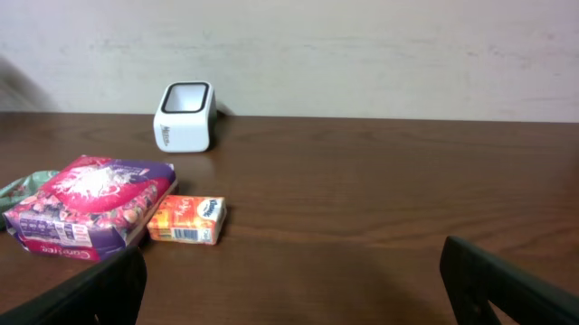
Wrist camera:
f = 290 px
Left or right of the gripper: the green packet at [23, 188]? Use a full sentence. To reach the green packet at [23, 188], the hand has to go left.
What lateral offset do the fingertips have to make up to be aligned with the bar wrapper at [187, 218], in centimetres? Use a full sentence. To line the gripper up with the bar wrapper at [187, 218], it needs to move 10 cm left.
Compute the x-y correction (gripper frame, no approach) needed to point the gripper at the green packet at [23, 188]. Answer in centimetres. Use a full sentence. The alignment correction needed for the green packet at [23, 188] in the end effector's frame is 32 cm left and 10 cm down.
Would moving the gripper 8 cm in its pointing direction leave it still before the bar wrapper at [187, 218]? Yes
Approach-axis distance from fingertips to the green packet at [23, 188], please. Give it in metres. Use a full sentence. Along the tool axis, the green packet at [23, 188] sits beyond the tool tip by 0.23 m.
